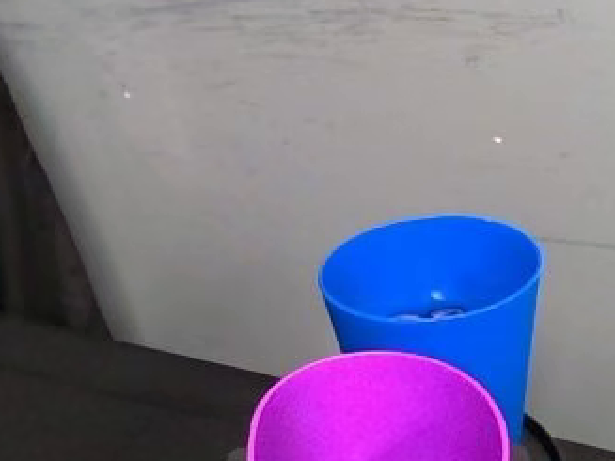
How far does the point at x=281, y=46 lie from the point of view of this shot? 26.1 inches
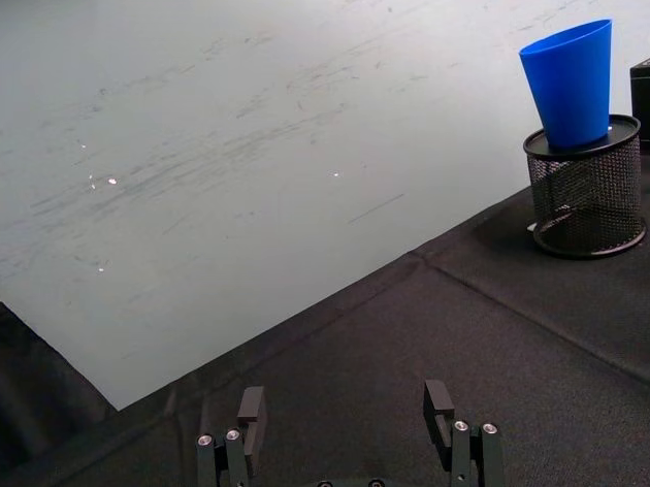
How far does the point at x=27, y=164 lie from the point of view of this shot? 22.1 inches
